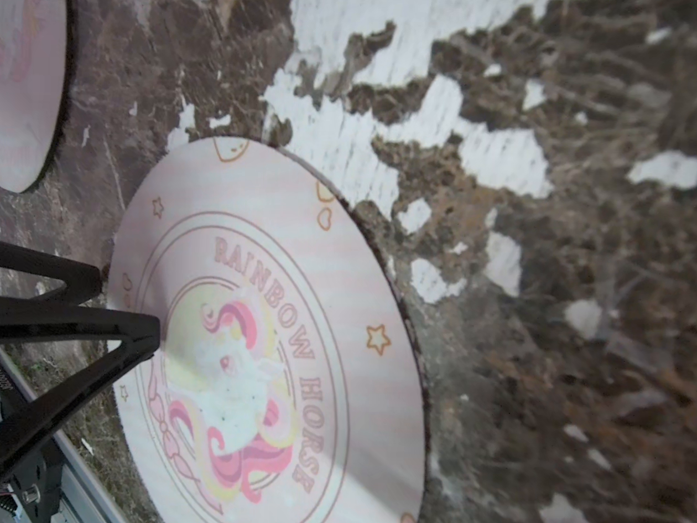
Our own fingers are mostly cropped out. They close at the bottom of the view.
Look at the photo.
Compute the distance between the fingertips and the coaster at column 271, row 410. Give it in centimeters. Looks like 6.2 cm.
